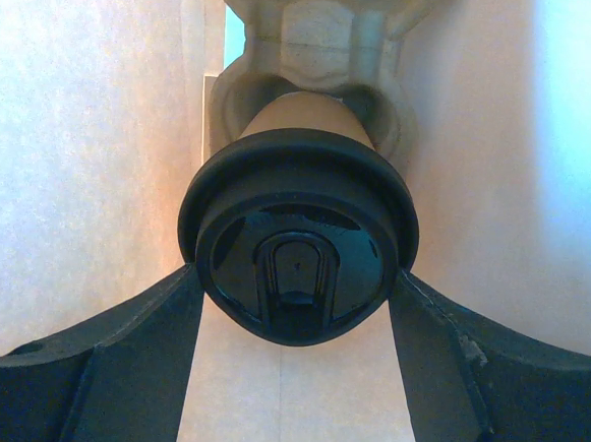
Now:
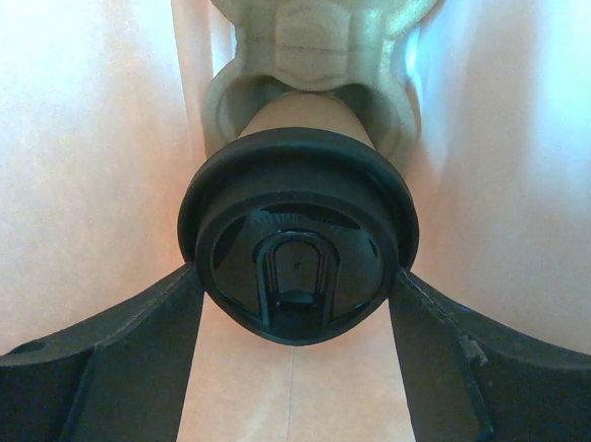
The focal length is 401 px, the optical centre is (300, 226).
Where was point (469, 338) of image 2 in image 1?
on the gripper
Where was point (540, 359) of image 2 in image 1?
on the gripper
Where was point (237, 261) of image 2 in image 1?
moved
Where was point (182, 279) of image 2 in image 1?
on the gripper
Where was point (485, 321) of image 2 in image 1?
on the gripper
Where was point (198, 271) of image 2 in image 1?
on the gripper
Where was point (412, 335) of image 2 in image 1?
on the gripper
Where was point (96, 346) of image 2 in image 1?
on the gripper
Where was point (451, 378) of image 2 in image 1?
on the gripper
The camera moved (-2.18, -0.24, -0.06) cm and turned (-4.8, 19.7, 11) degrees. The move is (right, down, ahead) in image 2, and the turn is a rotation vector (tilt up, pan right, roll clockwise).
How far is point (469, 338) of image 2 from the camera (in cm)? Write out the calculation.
Match in image 1: it moves with the camera, so can't triangulate
Depth by eye ≈ 8.1 cm
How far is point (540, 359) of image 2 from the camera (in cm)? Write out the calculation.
Match in image 1: it moves with the camera, so can't triangulate
Depth by eye ≈ 6.6 cm
